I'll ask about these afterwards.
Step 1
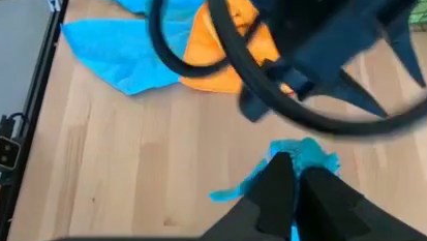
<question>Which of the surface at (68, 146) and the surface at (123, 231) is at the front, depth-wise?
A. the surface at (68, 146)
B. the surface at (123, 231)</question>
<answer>B.</answer>
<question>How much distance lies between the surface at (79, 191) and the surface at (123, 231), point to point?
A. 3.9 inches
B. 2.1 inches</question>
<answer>A.</answer>
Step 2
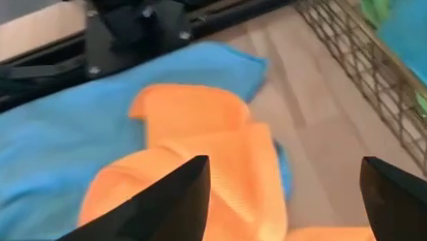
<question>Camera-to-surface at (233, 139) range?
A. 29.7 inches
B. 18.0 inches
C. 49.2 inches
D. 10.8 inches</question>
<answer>D.</answer>
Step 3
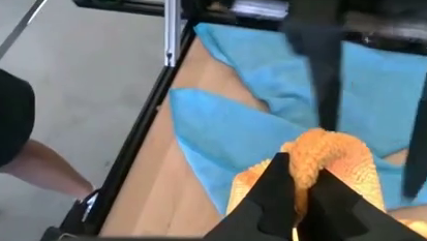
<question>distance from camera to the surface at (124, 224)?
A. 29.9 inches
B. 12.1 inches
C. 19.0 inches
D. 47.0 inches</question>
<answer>C.</answer>
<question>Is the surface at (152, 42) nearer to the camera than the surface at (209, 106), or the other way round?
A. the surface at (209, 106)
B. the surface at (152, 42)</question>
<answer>A.</answer>
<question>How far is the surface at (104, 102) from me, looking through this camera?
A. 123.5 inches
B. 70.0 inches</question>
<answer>B.</answer>
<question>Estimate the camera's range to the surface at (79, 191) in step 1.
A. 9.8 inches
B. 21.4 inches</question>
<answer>B.</answer>
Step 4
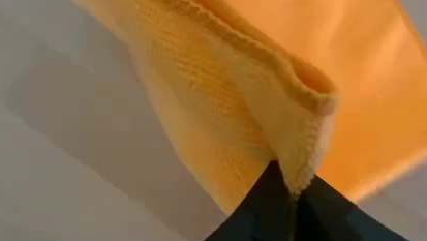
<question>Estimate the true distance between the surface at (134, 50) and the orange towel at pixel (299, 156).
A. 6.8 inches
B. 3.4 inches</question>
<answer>A.</answer>
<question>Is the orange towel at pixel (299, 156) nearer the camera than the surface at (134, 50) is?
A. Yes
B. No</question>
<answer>A.</answer>
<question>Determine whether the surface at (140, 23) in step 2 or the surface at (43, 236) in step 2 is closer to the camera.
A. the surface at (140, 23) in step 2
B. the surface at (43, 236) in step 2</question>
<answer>B.</answer>
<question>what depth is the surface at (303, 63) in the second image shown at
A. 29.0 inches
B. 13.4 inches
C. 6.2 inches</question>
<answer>B.</answer>
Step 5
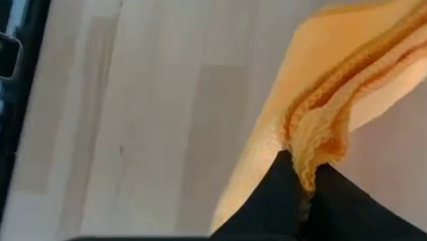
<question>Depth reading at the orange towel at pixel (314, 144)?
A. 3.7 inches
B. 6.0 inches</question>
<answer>A.</answer>
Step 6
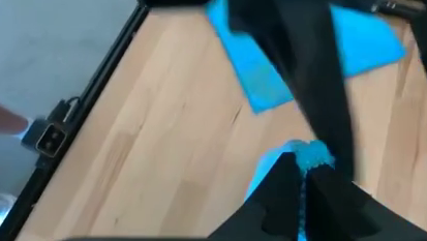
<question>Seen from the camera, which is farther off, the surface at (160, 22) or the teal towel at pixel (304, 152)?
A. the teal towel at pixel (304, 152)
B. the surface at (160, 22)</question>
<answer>B.</answer>
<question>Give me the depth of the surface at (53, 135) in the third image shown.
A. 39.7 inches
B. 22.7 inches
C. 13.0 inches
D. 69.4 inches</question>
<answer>D.</answer>
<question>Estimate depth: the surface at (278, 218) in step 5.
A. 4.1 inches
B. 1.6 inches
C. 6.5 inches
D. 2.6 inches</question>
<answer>D.</answer>
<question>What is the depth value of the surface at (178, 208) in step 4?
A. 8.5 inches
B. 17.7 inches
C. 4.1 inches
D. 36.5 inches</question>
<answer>A.</answer>
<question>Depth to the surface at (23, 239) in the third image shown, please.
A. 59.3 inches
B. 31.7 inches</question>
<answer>A.</answer>
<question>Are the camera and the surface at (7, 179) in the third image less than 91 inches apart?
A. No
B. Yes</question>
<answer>B.</answer>
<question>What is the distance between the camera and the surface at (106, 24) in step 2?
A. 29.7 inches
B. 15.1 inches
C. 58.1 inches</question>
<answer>B.</answer>
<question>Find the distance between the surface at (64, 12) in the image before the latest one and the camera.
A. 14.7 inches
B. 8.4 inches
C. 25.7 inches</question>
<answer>A.</answer>
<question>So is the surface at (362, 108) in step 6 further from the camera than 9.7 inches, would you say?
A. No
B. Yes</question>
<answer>B.</answer>
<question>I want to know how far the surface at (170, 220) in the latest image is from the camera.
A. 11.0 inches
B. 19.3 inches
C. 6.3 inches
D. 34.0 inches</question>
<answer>B.</answer>
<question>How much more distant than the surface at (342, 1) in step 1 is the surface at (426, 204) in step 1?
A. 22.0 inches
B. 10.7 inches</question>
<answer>B.</answer>
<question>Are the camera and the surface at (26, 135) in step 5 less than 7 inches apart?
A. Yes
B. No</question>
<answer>B.</answer>
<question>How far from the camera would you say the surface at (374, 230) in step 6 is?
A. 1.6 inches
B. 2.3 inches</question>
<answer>B.</answer>
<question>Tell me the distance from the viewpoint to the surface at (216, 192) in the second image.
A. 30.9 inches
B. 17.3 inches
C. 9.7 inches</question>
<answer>C.</answer>
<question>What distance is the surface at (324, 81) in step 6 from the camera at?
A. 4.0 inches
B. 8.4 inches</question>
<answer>A.</answer>
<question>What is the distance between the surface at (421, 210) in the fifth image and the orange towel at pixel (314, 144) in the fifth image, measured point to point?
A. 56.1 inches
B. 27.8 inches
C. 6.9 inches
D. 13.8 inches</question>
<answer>C.</answer>
